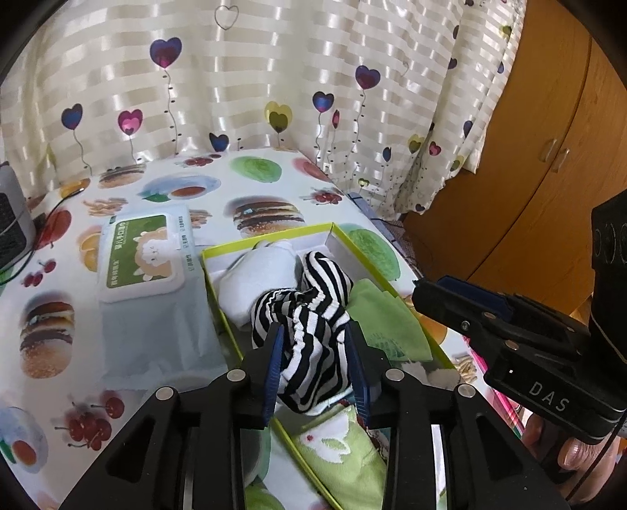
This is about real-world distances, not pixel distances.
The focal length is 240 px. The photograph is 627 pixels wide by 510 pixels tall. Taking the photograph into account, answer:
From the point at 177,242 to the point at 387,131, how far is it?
63.7cm

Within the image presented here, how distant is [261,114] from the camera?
0.438 metres

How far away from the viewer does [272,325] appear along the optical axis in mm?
115

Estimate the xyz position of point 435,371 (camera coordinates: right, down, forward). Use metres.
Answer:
(0.105, 0.089, 0.174)

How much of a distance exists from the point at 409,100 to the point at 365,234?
50.2 cm

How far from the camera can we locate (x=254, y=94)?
0.386 m

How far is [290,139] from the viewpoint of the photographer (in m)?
0.496

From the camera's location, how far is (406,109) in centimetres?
54.6

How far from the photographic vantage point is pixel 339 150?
59.2cm

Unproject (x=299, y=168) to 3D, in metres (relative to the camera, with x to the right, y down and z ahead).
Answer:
(-0.025, -0.182, 0.420)

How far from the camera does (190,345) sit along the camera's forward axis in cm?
13.2

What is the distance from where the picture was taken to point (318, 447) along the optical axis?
0.114 metres

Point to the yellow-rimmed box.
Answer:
(214,283)

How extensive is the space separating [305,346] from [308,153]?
48.5 cm

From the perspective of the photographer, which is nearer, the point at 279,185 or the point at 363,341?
the point at 363,341

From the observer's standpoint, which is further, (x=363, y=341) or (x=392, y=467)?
(x=363, y=341)

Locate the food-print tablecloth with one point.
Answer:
[51,314]

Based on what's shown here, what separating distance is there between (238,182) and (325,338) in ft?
0.994

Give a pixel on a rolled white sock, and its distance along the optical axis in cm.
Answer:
(251,283), 17.4 cm

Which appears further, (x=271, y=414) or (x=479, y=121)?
(x=479, y=121)

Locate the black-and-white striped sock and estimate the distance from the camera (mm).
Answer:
(314, 314), 137 mm
